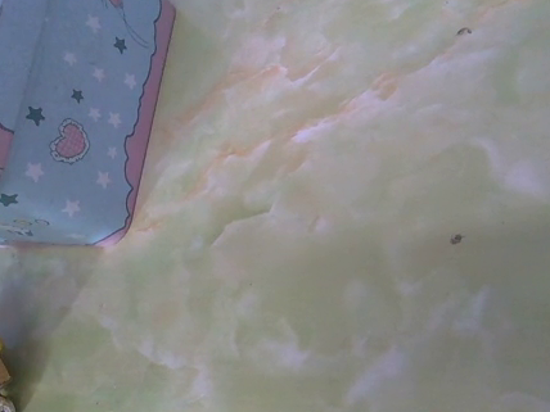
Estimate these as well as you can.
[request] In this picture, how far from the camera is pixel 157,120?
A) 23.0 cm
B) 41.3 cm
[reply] A)
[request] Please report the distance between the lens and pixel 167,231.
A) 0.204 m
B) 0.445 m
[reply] A)
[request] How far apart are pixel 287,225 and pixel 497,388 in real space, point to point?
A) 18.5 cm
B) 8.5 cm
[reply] B)
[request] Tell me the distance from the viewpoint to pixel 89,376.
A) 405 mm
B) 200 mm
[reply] B)
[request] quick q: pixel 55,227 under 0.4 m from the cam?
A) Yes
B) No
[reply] A)
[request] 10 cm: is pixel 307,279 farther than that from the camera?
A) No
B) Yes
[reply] B)
